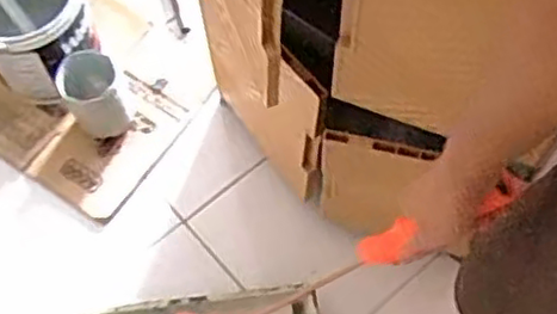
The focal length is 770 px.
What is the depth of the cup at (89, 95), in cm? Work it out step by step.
Opposite edges: (70, 54), (122, 137)
True size ≈ 14.4 cm
Size in the image = sqrt((122 - 70)^2 + (137 - 54)^2) = 98 px
Distance = focal length * true size / size in the image = 770 * 14.4 / 98 = 113.1 cm
